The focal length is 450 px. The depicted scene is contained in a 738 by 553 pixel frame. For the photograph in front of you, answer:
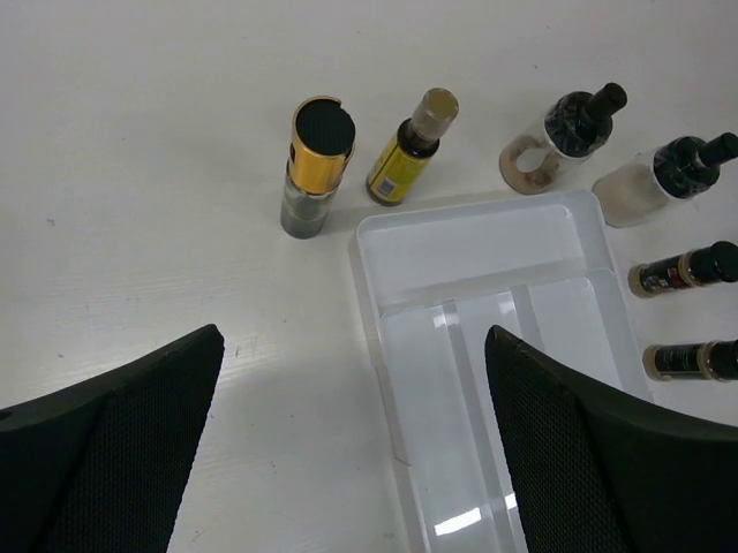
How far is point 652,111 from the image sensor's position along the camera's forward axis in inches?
22.88

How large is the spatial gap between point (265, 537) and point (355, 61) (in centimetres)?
47.4

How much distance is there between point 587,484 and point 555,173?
17.27 inches

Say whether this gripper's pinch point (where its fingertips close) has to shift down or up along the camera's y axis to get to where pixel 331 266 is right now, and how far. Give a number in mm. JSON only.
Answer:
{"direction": "up", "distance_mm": 30}

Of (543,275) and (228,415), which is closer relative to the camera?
(228,415)

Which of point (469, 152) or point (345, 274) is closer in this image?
point (345, 274)

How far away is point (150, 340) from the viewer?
1.265ft

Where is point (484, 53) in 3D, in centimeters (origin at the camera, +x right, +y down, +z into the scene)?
(13.8, -27.1, 53.5)

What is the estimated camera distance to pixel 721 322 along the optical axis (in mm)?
538

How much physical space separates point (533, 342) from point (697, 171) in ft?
0.728

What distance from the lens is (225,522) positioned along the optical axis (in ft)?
1.218

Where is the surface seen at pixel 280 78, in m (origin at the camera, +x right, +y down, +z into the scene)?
(-0.091, -0.209, 0.465)

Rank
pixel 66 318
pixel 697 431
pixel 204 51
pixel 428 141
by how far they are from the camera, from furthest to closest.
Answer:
1. pixel 204 51
2. pixel 66 318
3. pixel 428 141
4. pixel 697 431

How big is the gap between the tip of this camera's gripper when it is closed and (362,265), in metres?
0.270

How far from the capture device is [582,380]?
3.77 inches

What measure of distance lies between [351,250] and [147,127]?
0.224 metres

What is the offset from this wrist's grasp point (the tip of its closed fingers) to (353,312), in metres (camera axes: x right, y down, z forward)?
(-0.009, 0.014, 0.284)

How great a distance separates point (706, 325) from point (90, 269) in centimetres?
65.9

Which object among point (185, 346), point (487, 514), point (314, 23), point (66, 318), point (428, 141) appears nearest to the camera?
point (185, 346)

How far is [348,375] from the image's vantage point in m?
0.421

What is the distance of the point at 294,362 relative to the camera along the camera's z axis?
1.349 feet

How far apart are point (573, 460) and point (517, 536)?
41.5 centimetres

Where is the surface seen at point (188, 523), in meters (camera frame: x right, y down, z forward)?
(-0.147, 0.198, 0.365)

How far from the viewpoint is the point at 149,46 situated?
0.439 metres

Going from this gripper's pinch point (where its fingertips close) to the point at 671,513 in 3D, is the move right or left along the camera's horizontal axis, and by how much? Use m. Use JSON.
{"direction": "right", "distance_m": 0.045}

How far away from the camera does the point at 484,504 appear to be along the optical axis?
42.2 cm

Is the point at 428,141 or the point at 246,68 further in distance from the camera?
the point at 246,68
